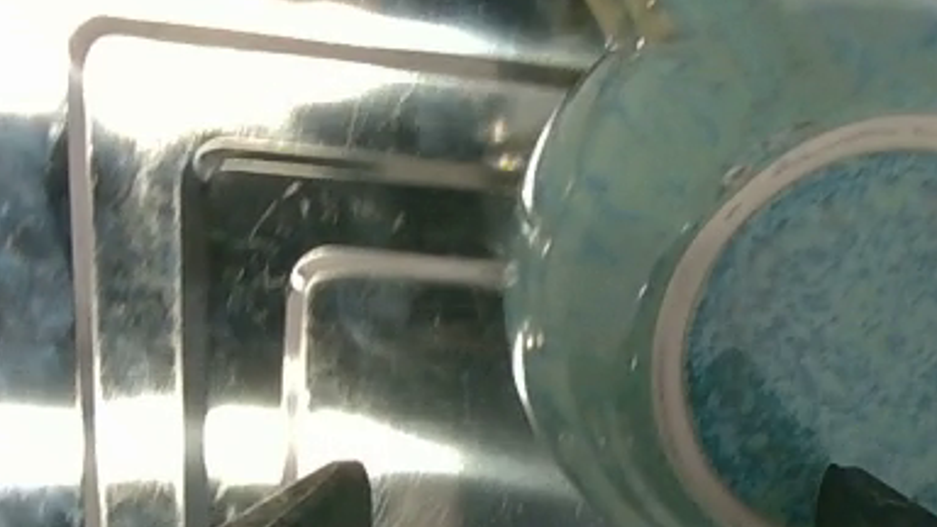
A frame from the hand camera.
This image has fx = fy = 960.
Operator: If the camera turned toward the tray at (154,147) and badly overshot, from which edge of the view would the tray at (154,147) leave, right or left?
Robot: Right.
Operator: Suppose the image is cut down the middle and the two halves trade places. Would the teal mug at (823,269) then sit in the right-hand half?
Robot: No.
